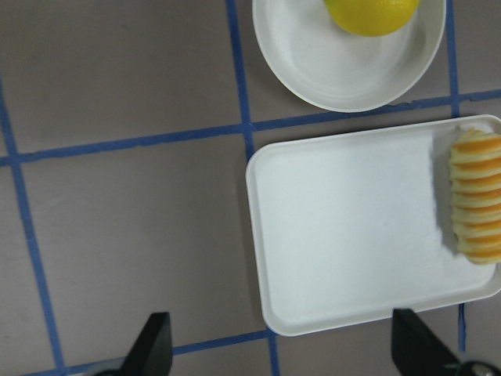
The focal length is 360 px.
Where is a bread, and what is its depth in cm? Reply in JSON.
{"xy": [475, 153], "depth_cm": 38.4}
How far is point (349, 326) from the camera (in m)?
0.44
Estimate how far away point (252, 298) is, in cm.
41.9
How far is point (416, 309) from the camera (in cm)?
43.7
